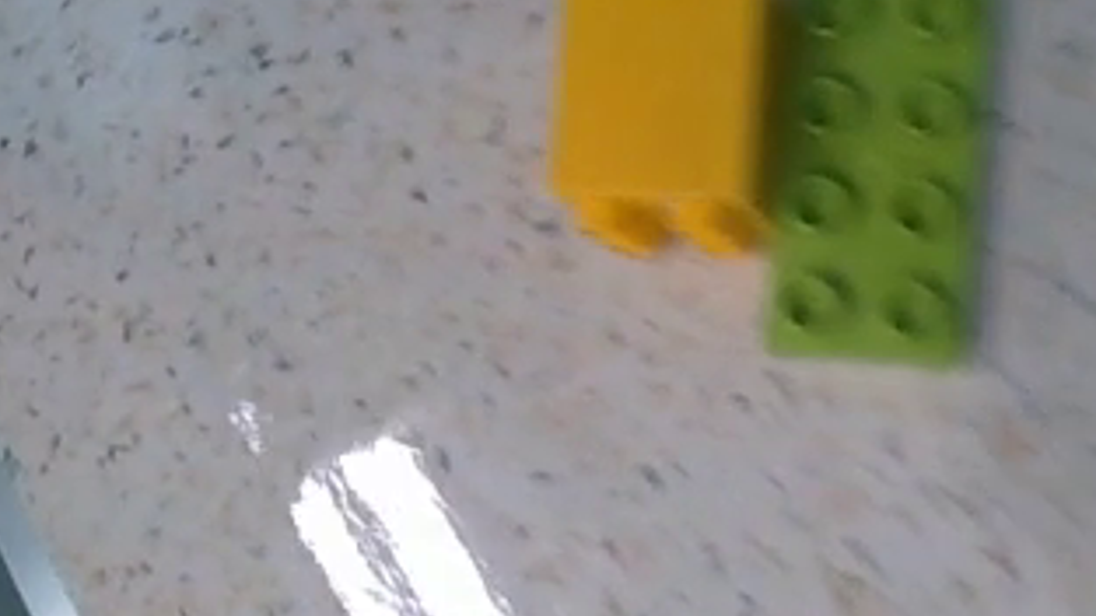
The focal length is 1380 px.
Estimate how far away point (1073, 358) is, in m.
0.219
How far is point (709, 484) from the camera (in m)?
0.232
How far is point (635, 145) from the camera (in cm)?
20.7
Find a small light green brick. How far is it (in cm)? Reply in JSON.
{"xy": [887, 50], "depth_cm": 22.0}
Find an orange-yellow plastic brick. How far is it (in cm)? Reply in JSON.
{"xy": [663, 33], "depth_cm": 20.7}
